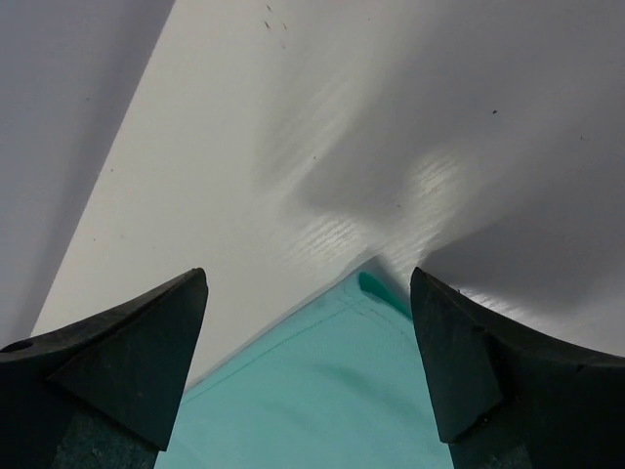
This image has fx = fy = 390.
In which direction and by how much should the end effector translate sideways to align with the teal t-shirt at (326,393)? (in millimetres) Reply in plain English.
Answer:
Approximately 9 mm to the right.
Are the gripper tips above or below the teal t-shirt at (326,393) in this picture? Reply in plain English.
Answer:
In the picture, the gripper tips are above the teal t-shirt at (326,393).
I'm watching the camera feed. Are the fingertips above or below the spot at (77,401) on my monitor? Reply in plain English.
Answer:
In the image, the fingertips are above the spot at (77,401).
